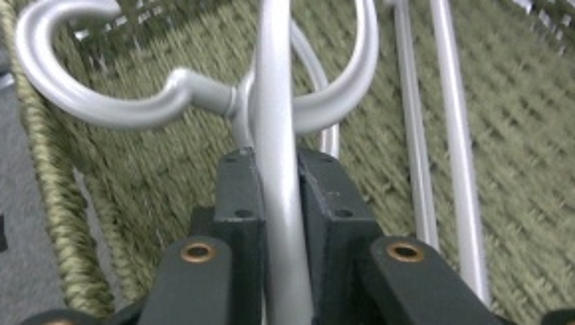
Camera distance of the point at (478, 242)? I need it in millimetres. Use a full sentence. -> The z-distance from the camera to the point at (478, 242) is 206 mm.
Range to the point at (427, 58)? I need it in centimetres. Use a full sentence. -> Looking through the camera, the point at (427, 58) is about 25.9 cm away.
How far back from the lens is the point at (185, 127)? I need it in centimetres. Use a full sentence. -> The z-distance from the camera to the point at (185, 127) is 24.9 cm.
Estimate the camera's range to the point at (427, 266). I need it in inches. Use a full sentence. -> Looking through the camera, the point at (427, 266) is about 2.7 in away.
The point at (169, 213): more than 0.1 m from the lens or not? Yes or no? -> yes
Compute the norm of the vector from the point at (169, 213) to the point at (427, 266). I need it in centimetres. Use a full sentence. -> The direct distance between the point at (169, 213) and the point at (427, 266) works out to 17.9 cm.
